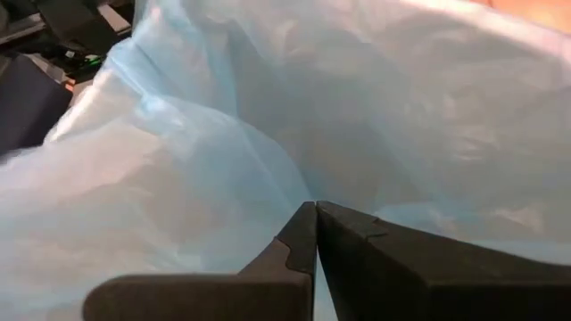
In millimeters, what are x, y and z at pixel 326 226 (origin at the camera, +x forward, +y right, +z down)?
(86, 12, 19)

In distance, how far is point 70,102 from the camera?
1204 mm

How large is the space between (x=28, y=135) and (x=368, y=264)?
1477mm

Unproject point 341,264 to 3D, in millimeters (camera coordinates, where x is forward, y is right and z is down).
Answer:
(63, 12, 22)

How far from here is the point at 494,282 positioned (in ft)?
0.117

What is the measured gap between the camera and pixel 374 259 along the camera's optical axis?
60mm

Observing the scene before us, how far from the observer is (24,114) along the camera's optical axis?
1.133 meters

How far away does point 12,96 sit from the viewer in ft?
3.931

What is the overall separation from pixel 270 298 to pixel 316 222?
5.2 cm

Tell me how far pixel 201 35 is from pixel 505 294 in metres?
0.177

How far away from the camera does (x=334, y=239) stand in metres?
0.074

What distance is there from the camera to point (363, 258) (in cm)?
6.4

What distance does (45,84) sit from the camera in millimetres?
1143

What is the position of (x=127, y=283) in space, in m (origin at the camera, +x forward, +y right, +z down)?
(0.037, -0.021, 0.016)

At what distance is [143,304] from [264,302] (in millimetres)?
16

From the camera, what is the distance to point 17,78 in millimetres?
1228
